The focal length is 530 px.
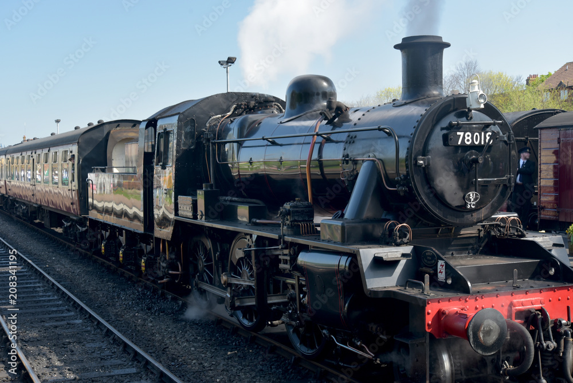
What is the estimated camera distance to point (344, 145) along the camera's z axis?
18.8ft

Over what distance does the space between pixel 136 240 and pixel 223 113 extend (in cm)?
393

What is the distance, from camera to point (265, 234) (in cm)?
609

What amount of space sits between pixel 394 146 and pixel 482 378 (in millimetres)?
2233

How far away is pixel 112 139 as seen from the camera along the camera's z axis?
14844 millimetres

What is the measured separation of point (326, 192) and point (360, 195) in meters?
1.07

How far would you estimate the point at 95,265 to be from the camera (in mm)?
12906

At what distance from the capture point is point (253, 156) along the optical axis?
24.0ft

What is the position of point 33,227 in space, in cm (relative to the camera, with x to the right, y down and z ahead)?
(-969, 137, 2039)

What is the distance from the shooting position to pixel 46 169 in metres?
17.8

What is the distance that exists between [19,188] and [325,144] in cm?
2047

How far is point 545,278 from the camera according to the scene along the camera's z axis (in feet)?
16.7

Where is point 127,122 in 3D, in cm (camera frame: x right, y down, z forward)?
(-452, -194, 1512)

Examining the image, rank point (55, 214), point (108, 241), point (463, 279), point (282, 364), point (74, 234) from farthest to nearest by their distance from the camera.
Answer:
point (55, 214) > point (74, 234) > point (108, 241) > point (282, 364) > point (463, 279)

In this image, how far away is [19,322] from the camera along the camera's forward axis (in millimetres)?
8148

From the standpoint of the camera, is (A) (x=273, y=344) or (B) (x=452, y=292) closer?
(B) (x=452, y=292)

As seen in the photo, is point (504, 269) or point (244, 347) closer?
point (504, 269)

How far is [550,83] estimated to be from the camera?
4491 centimetres

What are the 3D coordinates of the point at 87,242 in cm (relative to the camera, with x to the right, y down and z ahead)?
(-537, 139, 1441)

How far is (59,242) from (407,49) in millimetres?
14414

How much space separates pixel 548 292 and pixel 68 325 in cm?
664

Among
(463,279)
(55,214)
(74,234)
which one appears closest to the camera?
(463,279)

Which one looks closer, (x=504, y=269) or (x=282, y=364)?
(x=504, y=269)
